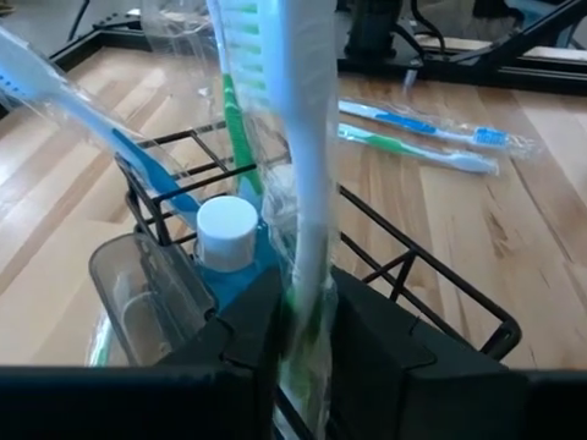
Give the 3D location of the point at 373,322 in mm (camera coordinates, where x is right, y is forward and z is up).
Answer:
(15, 74, -19)

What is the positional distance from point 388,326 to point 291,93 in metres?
0.046

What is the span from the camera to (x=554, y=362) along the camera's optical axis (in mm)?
227

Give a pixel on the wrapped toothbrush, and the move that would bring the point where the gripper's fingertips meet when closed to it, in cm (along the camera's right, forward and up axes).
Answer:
(303, 183), offset (-0.1, -3.1, 2.7)

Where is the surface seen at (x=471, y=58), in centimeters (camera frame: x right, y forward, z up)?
(22.3, 51.4, 20.4)

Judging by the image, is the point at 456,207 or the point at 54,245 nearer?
the point at 54,245

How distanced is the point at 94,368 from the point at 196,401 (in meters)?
0.011

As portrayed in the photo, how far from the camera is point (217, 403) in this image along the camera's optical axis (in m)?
0.035

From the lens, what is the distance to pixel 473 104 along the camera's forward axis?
0.477 m

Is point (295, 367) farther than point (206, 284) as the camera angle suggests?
No

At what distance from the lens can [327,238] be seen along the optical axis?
0.272 feet

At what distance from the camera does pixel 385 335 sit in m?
0.069

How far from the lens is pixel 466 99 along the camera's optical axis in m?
0.488

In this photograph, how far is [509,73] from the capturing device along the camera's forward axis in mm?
509

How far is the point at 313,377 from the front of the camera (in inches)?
3.69

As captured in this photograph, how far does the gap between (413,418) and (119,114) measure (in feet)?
1.387

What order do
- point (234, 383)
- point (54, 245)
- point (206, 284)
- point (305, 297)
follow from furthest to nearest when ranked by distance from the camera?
point (54, 245) → point (206, 284) → point (305, 297) → point (234, 383)

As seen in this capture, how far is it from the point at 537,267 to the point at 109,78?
479mm
